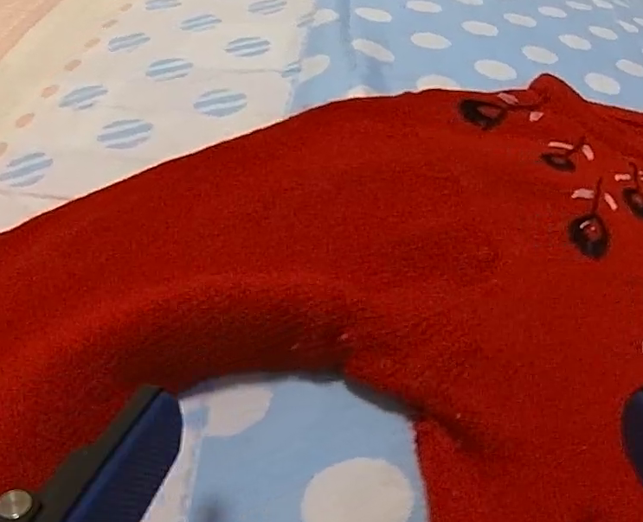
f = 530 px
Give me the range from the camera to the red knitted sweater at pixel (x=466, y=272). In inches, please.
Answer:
7.7 inches
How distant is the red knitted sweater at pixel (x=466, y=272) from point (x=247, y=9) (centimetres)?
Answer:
29.7 centimetres
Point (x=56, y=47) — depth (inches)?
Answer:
12.9 inches
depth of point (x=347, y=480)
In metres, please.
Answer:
0.144 metres
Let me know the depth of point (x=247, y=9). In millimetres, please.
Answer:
380 millimetres
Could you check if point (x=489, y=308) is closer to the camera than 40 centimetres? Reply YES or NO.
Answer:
YES
